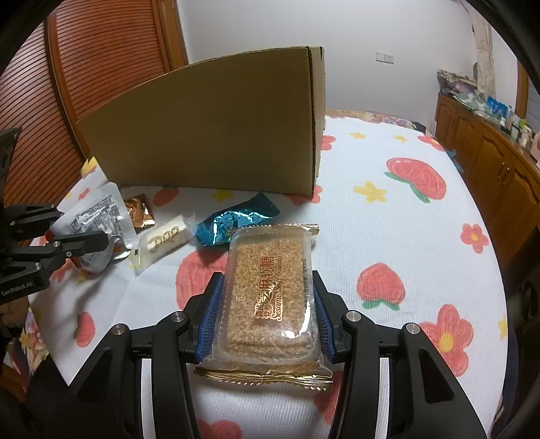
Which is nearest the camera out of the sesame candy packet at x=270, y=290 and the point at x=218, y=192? It looks like the sesame candy packet at x=270, y=290 is nearer.
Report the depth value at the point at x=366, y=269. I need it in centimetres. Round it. It's 12 centimetres away.
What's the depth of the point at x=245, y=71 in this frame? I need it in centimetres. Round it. About 11 centimetres from the camera.
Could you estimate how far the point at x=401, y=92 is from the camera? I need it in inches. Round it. Maybe 52 inches.
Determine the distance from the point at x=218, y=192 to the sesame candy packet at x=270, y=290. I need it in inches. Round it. About 5 inches, straight-line.
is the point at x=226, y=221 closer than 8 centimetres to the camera No.
